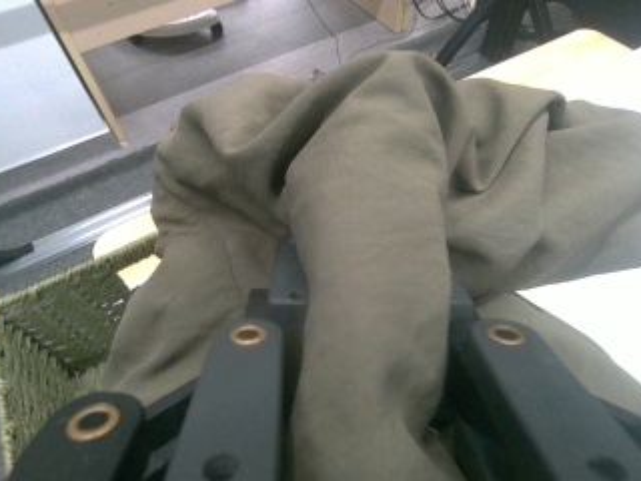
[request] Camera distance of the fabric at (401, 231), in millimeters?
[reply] Roughly 79 mm.
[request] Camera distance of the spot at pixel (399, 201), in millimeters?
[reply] Roughly 82 mm.
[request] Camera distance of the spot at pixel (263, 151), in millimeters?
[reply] Roughly 104 mm.
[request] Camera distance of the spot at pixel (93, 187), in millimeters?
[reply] Roughly 1321 mm.
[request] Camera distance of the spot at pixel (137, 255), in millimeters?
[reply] Roughly 318 mm.
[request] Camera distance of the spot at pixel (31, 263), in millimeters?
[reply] Roughly 1169 mm.
